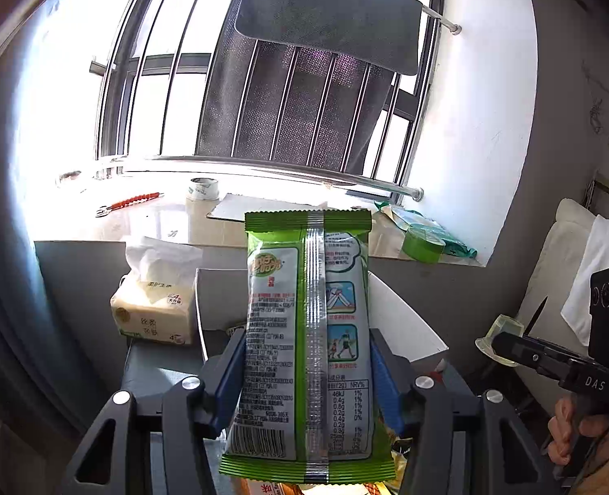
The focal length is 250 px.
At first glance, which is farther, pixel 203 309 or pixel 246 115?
pixel 246 115

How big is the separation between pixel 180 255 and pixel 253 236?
253 millimetres

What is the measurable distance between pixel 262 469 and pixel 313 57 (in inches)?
36.27

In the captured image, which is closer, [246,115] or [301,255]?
[301,255]

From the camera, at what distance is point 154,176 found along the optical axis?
76.4cm

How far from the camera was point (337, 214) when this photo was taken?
0.471ft

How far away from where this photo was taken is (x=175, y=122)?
0.652 meters

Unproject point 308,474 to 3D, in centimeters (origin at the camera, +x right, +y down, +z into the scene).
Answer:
(0.1, 8.8, 6.8)

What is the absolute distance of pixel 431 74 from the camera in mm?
806

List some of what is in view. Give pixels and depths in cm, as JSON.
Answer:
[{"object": "white box", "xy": [398, 312], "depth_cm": 36.4}, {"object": "long green snack packet", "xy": [309, 341], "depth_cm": 10.1}, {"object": "tissue pack", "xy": [154, 309], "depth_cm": 29.7}]

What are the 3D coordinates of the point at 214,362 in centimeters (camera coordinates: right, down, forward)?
(-3.4, 4.3, 8.3)

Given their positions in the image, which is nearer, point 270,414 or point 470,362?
point 270,414

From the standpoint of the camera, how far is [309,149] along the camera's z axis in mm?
807

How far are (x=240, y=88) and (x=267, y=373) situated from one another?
0.811 meters

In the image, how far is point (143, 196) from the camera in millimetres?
537

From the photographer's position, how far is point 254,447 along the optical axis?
76 millimetres

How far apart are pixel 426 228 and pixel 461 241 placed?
0.166m

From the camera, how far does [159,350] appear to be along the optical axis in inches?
12.21
